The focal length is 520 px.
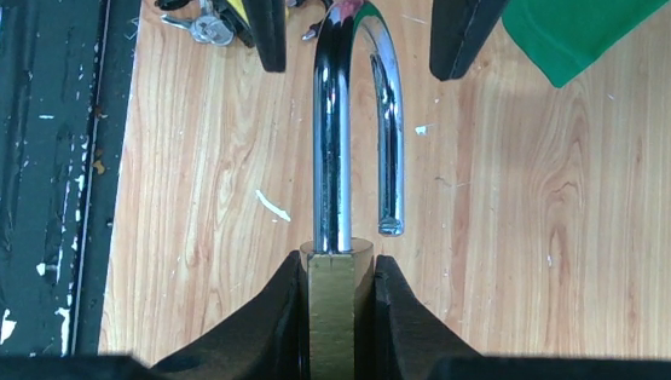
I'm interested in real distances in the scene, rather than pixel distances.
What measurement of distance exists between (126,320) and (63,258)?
6.0 centimetres

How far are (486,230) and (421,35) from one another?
0.565 ft

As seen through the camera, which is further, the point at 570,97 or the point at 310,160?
the point at 570,97

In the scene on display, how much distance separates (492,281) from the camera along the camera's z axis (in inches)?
16.90

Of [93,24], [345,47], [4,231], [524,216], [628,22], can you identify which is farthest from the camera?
[524,216]

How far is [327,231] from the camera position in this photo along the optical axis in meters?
0.105

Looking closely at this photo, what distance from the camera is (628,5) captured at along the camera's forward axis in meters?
0.249

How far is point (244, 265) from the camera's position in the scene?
39.1 centimetres

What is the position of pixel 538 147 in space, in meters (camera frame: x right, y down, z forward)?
(0.179, -0.038, 0.447)

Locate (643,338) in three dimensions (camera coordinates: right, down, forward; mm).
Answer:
(282, 135, 454)

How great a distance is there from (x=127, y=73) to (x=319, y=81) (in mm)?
323

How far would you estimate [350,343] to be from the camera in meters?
0.084

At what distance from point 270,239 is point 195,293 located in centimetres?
6.6

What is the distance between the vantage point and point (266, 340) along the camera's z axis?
8.4cm

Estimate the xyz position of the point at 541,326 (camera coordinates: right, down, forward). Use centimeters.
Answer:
(17.7, 11.7, 43.5)

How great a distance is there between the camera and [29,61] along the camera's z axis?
0.374m

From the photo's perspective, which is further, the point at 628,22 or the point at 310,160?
the point at 310,160

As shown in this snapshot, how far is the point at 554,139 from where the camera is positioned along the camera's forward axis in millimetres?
451

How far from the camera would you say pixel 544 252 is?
44.1 cm

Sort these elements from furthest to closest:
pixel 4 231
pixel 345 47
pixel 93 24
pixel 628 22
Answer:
pixel 93 24 → pixel 4 231 → pixel 628 22 → pixel 345 47

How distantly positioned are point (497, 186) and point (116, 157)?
300 millimetres

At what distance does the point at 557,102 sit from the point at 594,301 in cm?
18.1

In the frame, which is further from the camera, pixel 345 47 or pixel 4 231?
pixel 4 231
